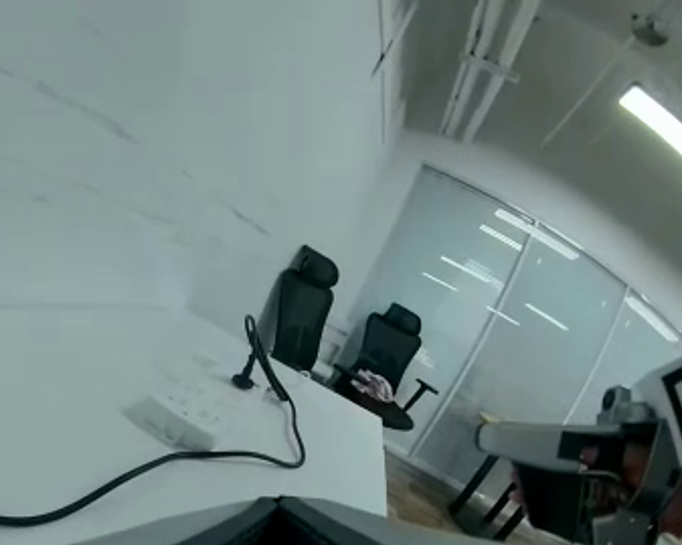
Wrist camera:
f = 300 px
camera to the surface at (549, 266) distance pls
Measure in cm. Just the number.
256.6
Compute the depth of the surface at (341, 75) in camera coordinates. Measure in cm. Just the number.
113.3
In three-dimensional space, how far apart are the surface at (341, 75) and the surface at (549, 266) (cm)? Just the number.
239.2
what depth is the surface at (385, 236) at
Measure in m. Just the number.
2.661
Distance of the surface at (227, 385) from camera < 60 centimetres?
yes
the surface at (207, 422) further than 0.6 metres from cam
no
